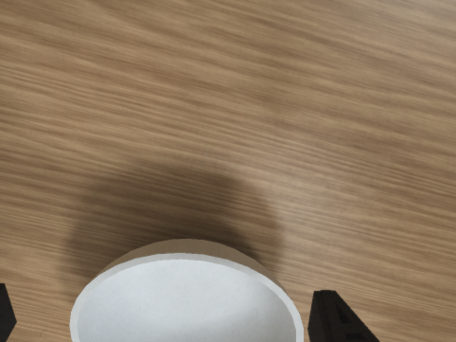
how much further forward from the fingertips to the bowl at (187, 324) Looks like 52 mm.
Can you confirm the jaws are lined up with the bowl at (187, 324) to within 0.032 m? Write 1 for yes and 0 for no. 0
